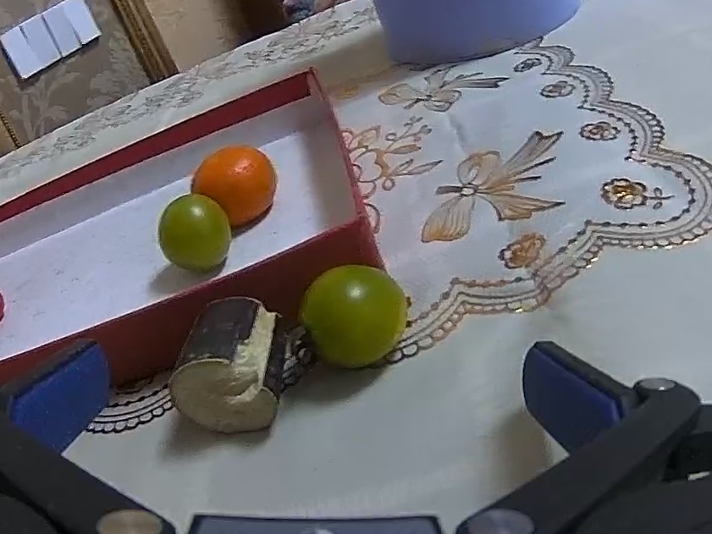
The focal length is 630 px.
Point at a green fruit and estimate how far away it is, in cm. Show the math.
Position in the image: (355, 314)
Opposite edges: (332, 268), (380, 361)
Span in the image = √((380 − 332)² + (361 − 268)²) = 105 px
Physical span ≈ 3.3 cm
Distance from the camera = focal length × physical span / span in the image = 630 × 3.3 / 105 = 19.8 cm
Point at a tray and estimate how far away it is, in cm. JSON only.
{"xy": [241, 278], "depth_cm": 21.7}
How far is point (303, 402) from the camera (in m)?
0.200
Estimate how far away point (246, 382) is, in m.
0.191
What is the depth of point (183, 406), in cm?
19.5
